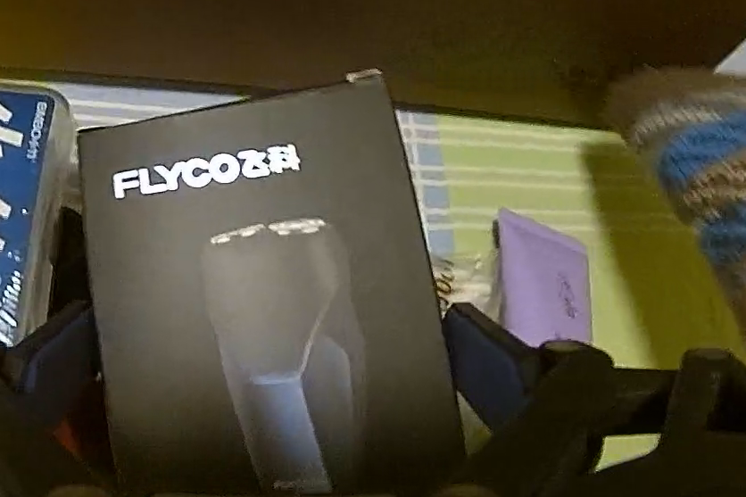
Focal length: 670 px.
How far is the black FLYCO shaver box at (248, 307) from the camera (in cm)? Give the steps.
True span ≈ 7.5 cm
Edges: (99, 336), (431, 273)
Span in the image = √((431 - 99)² + (336 - 273)²) = 338 px
Depth = focal length × true span / span in the image = 670 × 7.5 / 338 = 14.9 cm
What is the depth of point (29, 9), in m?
0.199
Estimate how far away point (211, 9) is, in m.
0.201
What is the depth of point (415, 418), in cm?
13.3
